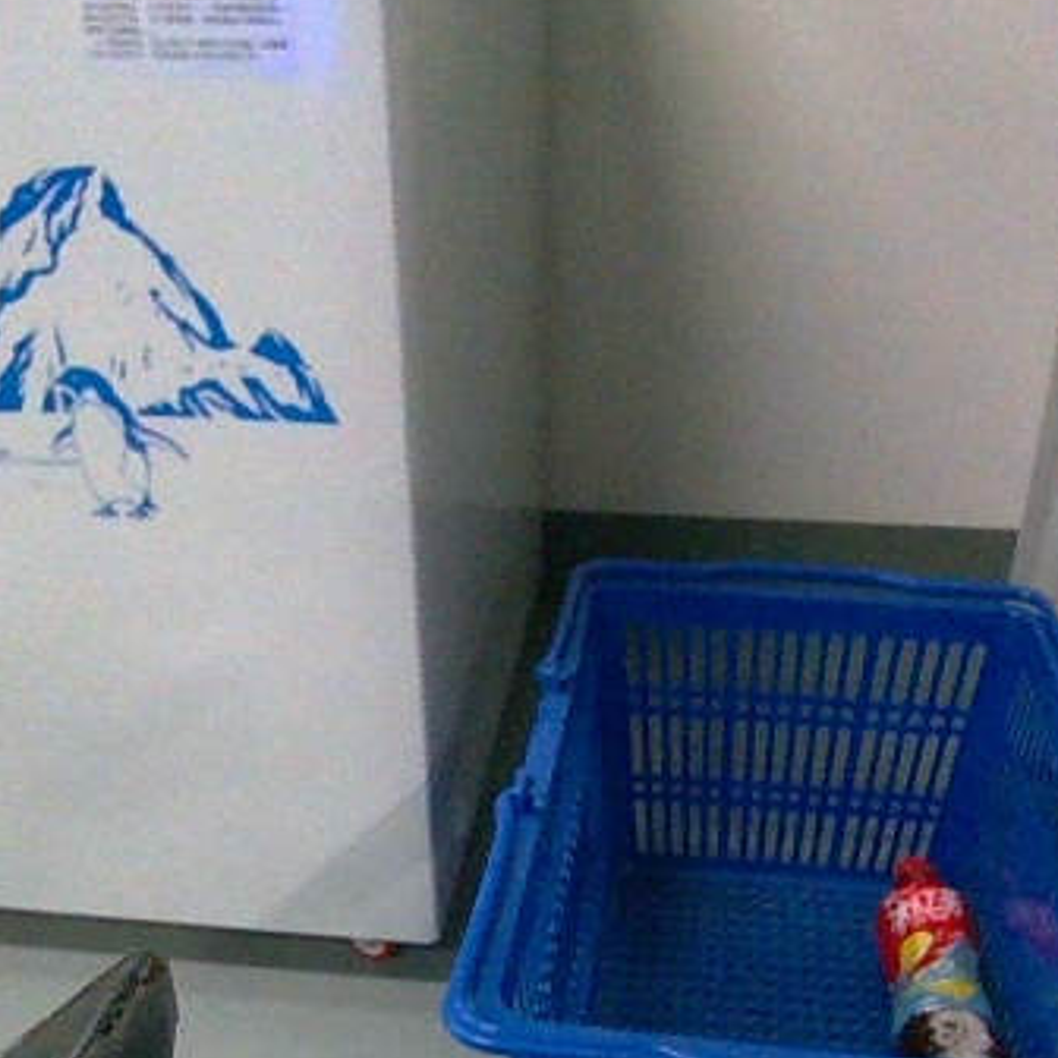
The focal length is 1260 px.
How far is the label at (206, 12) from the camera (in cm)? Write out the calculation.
Real size: about 9.5 cm
Endpoints: (83, 12), (297, 12)
Apparent size = 297 - 83 = 214 px
Distance = focal length * real size / apparent size = 1260 * 9.5 / 214 = 55.9 cm
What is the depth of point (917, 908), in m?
0.81
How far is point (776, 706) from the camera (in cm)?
88.9
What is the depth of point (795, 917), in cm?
89.4
